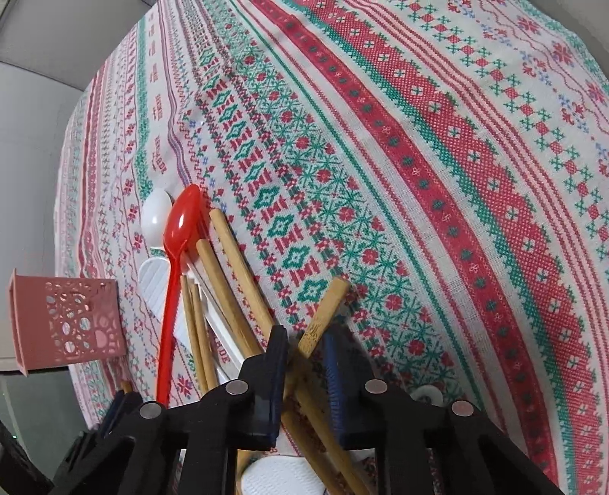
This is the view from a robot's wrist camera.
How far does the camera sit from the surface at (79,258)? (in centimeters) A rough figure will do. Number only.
25
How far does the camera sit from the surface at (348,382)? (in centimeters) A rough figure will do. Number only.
7
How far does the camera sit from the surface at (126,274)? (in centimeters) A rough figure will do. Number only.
20
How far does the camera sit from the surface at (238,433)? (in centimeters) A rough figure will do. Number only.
5
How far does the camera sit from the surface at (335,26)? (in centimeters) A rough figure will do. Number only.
13
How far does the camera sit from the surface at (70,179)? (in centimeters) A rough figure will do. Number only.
32
